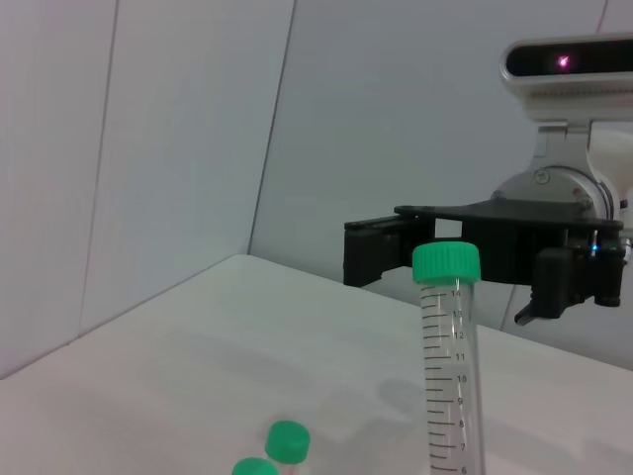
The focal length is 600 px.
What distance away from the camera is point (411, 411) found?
1.892 feet

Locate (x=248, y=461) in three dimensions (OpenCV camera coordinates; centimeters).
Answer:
(-2.6, 9.5, 26.1)

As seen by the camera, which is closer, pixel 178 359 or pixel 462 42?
pixel 178 359

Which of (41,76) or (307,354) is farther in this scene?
(307,354)

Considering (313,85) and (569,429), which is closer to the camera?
(569,429)

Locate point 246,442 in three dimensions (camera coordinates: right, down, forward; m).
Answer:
(-0.049, 0.159, 0.475)

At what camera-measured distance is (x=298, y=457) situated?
28.3 cm

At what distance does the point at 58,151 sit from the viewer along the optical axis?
1.538 feet

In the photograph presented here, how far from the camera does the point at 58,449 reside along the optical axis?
16.44 inches

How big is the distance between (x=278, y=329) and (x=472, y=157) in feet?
1.144

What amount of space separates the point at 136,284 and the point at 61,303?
0.119 m

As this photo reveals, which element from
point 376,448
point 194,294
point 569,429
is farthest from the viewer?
point 194,294

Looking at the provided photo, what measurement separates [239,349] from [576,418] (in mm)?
359

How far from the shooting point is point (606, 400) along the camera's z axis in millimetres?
701

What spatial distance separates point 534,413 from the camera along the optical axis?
62.7 centimetres

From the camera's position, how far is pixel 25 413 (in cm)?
44.7

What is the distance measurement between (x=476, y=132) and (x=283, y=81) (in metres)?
0.280

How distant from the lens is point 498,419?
0.598 meters

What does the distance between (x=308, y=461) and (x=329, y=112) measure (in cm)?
52.5

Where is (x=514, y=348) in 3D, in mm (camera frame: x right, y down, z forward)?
(268, 142, 793)

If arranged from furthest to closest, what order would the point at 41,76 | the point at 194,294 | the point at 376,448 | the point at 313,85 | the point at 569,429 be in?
1. the point at 313,85
2. the point at 194,294
3. the point at 569,429
4. the point at 376,448
5. the point at 41,76

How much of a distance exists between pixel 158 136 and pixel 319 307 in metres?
0.314

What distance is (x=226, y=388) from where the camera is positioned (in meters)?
0.544
